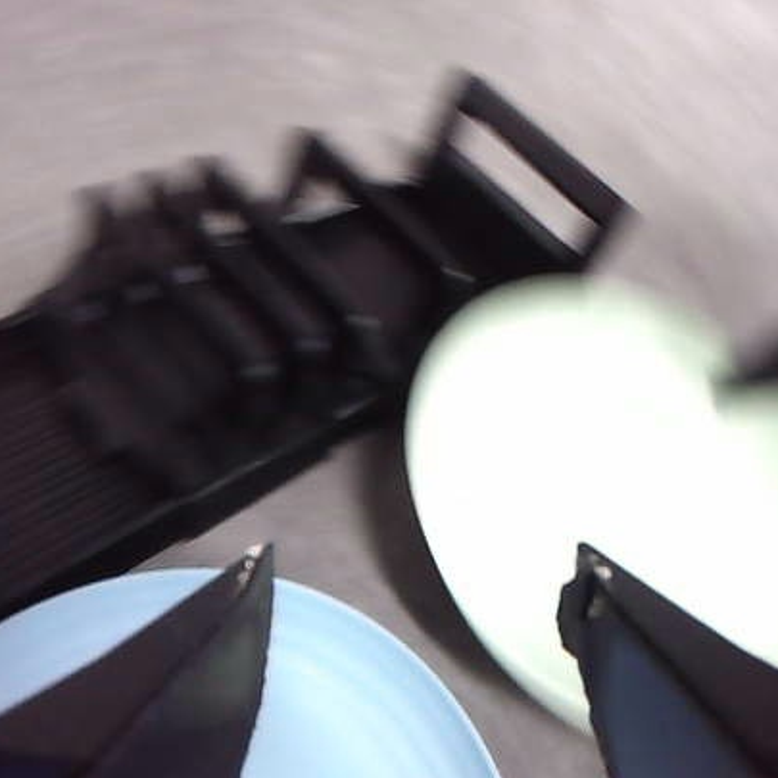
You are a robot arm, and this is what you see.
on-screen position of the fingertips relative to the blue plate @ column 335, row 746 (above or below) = Above
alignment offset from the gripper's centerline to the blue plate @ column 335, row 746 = Left 3.0 cm and down 14.4 cm
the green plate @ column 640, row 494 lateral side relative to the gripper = Right
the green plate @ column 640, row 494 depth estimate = 40.7 cm
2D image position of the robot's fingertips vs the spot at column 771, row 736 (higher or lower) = Higher
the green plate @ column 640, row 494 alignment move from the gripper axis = Right 10.1 cm and down 11.3 cm
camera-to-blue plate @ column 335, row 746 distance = 29.9 cm
